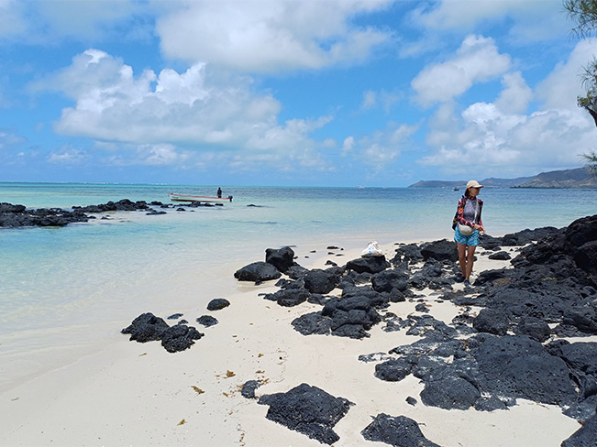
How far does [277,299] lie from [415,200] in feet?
207

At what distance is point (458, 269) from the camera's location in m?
9.70

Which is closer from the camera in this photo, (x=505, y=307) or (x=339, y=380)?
(x=339, y=380)

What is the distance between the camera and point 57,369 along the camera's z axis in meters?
5.03

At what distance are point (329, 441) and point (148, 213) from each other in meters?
32.1

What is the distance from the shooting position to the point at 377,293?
6.96m

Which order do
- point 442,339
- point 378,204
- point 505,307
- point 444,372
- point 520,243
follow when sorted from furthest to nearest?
1. point 378,204
2. point 520,243
3. point 505,307
4. point 442,339
5. point 444,372

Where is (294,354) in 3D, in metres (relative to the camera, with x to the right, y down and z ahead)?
(-0.05, 1.65, 4.99)

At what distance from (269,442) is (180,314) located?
13.6 feet

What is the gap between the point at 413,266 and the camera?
35.2 feet

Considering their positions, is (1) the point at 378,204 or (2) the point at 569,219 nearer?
(2) the point at 569,219

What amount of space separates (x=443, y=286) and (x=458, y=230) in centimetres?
120

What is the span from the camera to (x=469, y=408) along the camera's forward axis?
11.7 ft

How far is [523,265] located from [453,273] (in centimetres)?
154

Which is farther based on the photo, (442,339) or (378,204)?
(378,204)

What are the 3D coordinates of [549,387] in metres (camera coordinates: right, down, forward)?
(2.36, 1.54, 3.72)

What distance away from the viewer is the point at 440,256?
35.1 ft

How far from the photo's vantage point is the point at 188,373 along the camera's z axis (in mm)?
4580

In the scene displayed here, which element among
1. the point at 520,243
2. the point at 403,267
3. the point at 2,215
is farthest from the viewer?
the point at 2,215

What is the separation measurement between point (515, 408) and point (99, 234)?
63.7 ft

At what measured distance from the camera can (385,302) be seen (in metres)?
6.87

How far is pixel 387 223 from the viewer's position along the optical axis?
25868 millimetres

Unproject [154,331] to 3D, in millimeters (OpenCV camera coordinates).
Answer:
(-2119, 1586, 5819)
